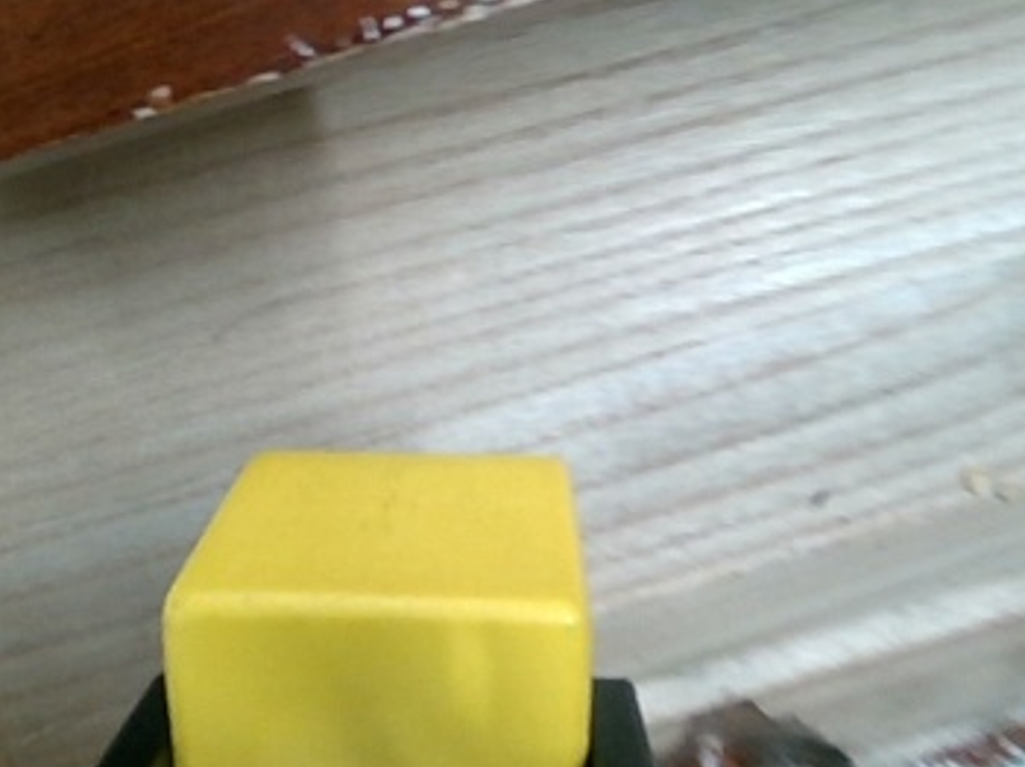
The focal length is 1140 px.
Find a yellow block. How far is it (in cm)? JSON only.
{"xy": [379, 616], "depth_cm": 13.1}
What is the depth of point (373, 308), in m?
0.255
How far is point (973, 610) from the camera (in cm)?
22.6
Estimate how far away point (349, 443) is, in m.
0.258
